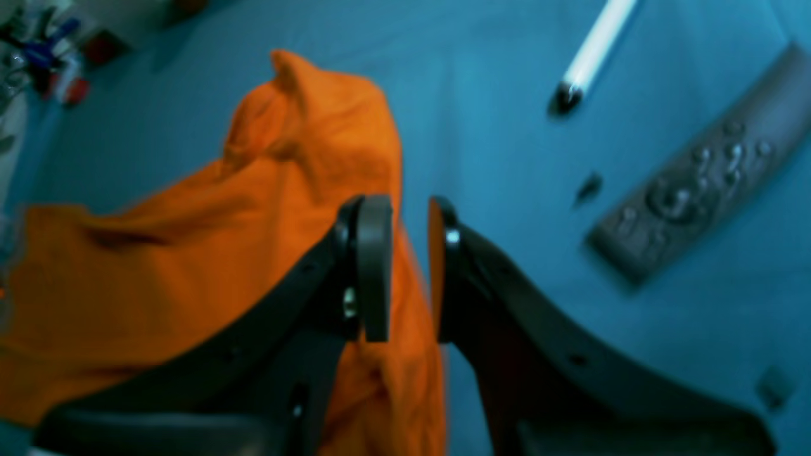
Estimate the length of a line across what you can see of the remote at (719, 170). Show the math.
True size ≈ 3.8 cm
Edge pixels: (692, 140), (746, 199)
Size in pixels = √((746 - 692)² + (199 - 140)²) = 80 px
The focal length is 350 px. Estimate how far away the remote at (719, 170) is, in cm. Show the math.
Distance from the camera = focal length × true size / size in pixels = 350 × 3.8 / 80 = 16.6 cm
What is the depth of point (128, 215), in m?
0.347
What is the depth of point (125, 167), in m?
0.391
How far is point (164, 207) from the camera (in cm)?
33.4
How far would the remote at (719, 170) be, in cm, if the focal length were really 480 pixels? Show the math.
Distance from the camera = focal length × true size / size in pixels = 480 × 3.8 / 80 = 22.8 cm
